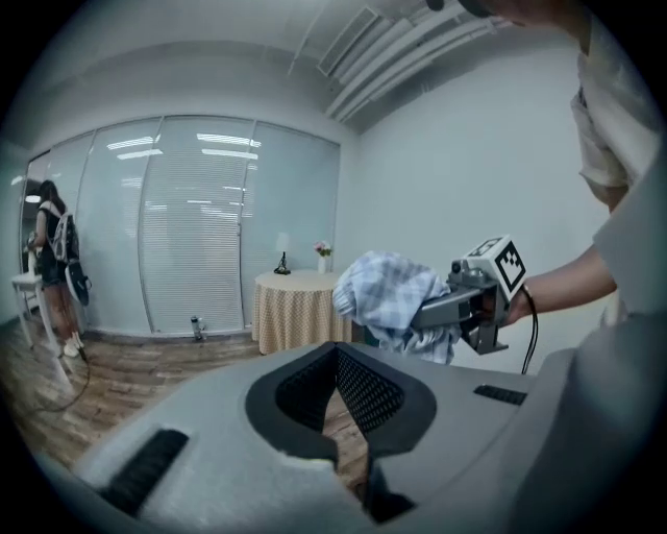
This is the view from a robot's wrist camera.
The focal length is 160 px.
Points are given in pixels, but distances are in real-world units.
- straight-line distance pixel (337,384) to pixel (424,130): 5.9 feet
- depth margin pixel (225,324) over pixel (420,213): 0.8 feet
- pixel (281,223) camera range: 5.3 feet
- camera-to-pixel (247,137) distance: 4.1 feet
- spatial distance pixel (420,213) to pixel (225,324): 7.2 feet
- pixel (337,384) camera range: 0.3 feet
